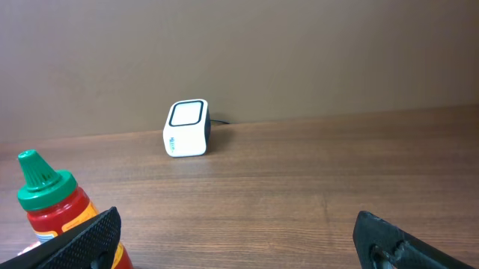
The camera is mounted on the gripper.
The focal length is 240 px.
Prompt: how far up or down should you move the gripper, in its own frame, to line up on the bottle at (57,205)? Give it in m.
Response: 0.061 m down

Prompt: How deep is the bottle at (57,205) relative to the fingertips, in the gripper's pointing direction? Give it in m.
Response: 0.078 m

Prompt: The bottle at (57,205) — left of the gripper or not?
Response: yes

